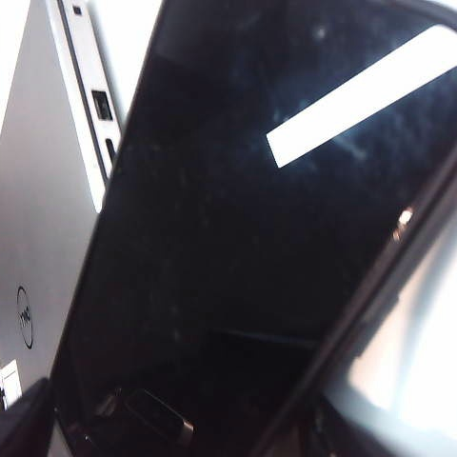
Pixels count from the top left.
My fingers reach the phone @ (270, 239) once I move 0.8 inches right, 1.3 inches up and 0.4 inches forward.
